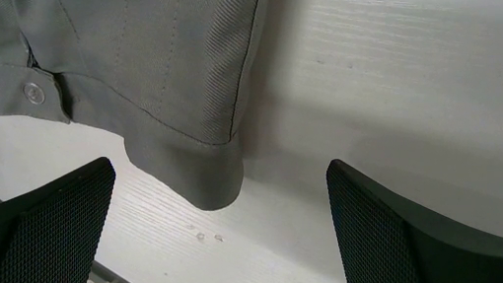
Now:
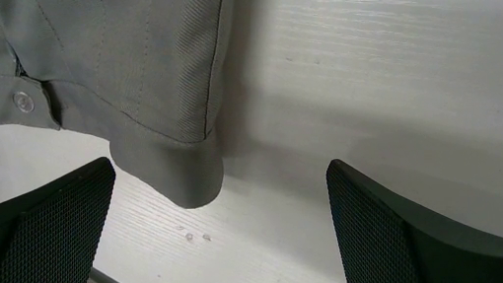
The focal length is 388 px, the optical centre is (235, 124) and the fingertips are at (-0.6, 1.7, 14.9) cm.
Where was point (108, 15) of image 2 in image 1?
[131, 8]
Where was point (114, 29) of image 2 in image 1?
[137, 23]
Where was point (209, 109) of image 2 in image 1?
[236, 111]
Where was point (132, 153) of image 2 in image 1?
[149, 151]
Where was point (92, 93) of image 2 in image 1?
[108, 88]
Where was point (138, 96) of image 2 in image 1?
[161, 94]
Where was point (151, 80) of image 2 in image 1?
[176, 78]
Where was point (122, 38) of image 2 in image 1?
[147, 34]
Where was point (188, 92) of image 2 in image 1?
[217, 92]
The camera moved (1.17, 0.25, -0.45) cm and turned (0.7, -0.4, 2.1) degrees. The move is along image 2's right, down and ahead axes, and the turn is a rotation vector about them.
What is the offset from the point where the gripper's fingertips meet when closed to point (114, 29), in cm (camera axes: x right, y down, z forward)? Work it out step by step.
In image 1: (137, 23)
Lens distortion: small
With the camera's turn undone = (137, 23) rotated by (-0.7, 0.4, -2.1) degrees = (137, 32)
Parallax in x = 137 - 114 = 23 px
Pixels from centre = 137 - 235 = -98 px
Depth = (focal length · move right - pixels from centre · move ahead) / parallax = (388 · 1.17 - (-98) · (-0.45)) / 23 = (453.96 - 44.1) / 23 = 409.86 / 23 = 17.8 cm
Right of the camera = (x - centre x) · depth / focal length = (114 - 235) · 17.8 / 388 = -5.6 cm
Down from the camera = (y - centre y) · depth / focal length = (29 - 124) · 17.8 / 388 = -4.4 cm
From the fingertips = (right, down, depth) - fingertips = (-5.6, -4.4, 17.8) - (-0.6, 1.7, 14.9) = (-5.0, -6.1, 2.9) cm
Between the fingers? no
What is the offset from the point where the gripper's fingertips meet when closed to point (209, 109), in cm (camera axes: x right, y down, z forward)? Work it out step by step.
In image 1: (236, 111)
Lens distortion: small
With the camera's turn undone = (236, 111) rotated by (-0.7, 0.4, -2.1) degrees = (238, 116)
Parallax in x = 238 - 209 = 29 px
Pixels from centre = 238 - 235 = 3 px
Depth = (focal length · move right - pixels from centre · move ahead) / parallax = (388 · 1.17 - 3 · (-0.45)) / 29 = (453.96 - (-1.35)) / 29 = 455.31 / 29 = 15.7 cm
Right of the camera = (x - centre x) · depth / focal length = (209 - 235) · 15.7 / 388 = -1.1 cm
Down from the camera = (y - centre y) · depth / focal length = (109 - 124) · 15.7 / 388 = -0.6 cm
From the fingertips = (right, down, depth) - fingertips = (-1.1, -0.6, 15.7) - (-0.6, 1.7, 14.9) = (-0.5, -2.3, 0.8) cm
Between the fingers? no
